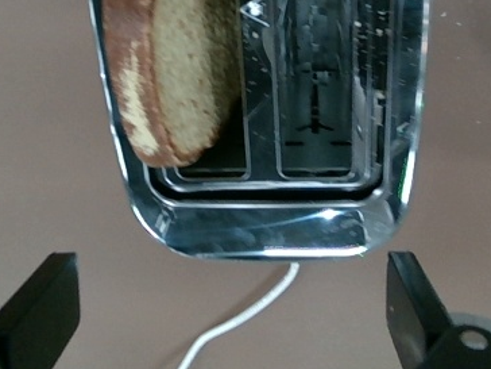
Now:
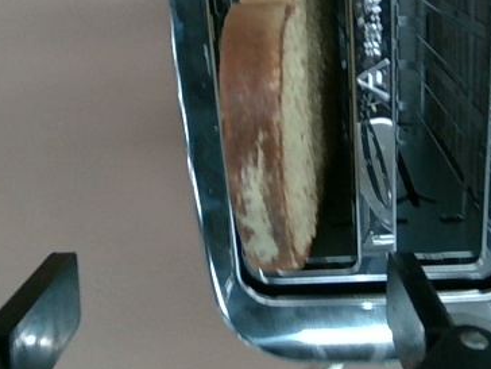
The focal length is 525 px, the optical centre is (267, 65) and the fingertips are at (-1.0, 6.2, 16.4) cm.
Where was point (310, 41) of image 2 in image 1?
out of view
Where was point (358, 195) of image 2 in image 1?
[244, 112]
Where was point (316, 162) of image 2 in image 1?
[216, 86]
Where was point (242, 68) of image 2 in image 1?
out of view
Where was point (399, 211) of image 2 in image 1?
[295, 134]
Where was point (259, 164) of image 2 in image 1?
[133, 67]
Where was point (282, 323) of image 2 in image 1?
[185, 223]
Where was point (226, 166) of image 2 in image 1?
[110, 70]
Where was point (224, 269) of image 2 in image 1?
[134, 174]
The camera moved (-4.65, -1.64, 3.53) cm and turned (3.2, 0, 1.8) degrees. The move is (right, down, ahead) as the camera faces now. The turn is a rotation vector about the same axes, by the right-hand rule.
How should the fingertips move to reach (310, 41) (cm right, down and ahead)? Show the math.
Same point in image 1: out of view, so can't triangulate
Estimated depth ≈ 19.9 cm
Right of the camera = (x − centre x) × depth / focal length = (310 − 267) × 19.9 / 525 = 1.6 cm
Down from the camera = (y − centre y) × depth / focal length = (41 − 65) × 19.9 / 525 = -0.9 cm
Offset = (right, down, depth) − fingertips = (1.6, -0.9, 19.9) − (-1.0, 6.2, 16.4) = (2.6, -7.1, 3.5) cm
Between the fingers? no
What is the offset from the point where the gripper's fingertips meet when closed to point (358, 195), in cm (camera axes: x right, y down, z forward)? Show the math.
Same point in image 1: (244, 112)
Lens distortion: small
With the camera's turn undone = (244, 112) rotated by (-3.2, 0, -1.8) degrees = (246, 142)
Parallax in x = 246 − 358 = -112 px
Pixels from centre = 246 − 267 = -21 px
Depth = (focal length × move right − pixels from centre × move ahead) / parallax = (525 × (-4.65) − (-21) × 3.53) / (-112) = (-2441.25 − (-74.13)) / (-112) = -2367.12 / (-112) = 21.1 cm
Right of the camera = (x − centre x) × depth / focal length = (358 − 267) × 21.1 / 525 = 3.7 cm
Down from the camera = (y − centre y) × depth / focal length = (195 − 65) × 21.1 / 525 = 5.2 cm
Offset = (right, down, depth) − fingertips = (3.7, 5.2, 21.1) − (-1.0, 6.2, 16.4) = (4.7, -1.0, 4.7) cm
Between the fingers? no
